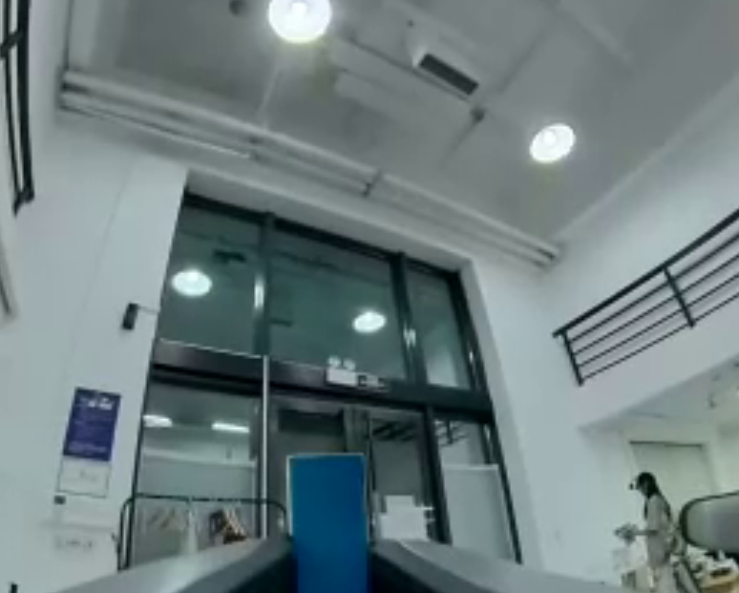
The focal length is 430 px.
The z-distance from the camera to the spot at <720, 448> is 677.6 cm.
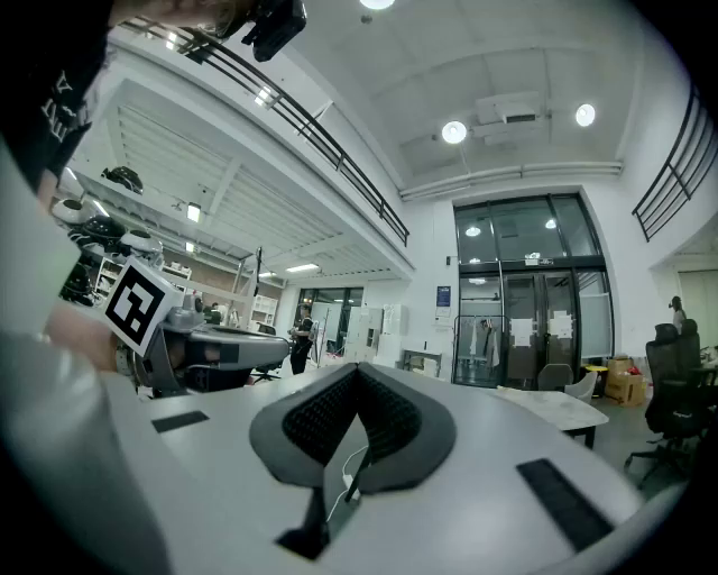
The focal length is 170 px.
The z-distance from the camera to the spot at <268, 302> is 622.2 cm.
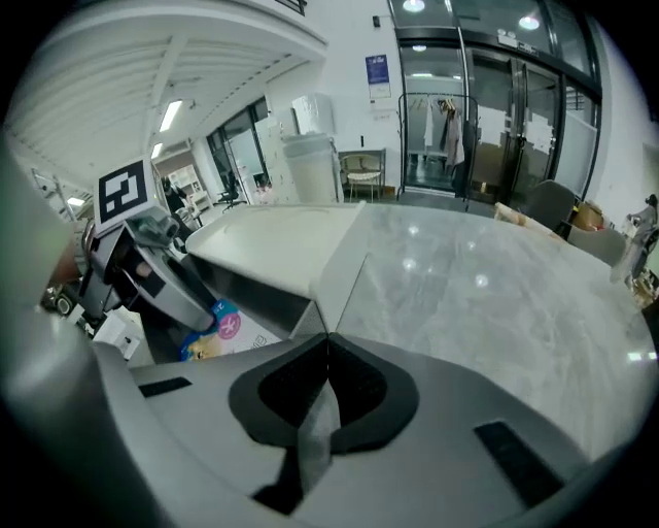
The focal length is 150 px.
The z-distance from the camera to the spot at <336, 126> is 207.7 cm.
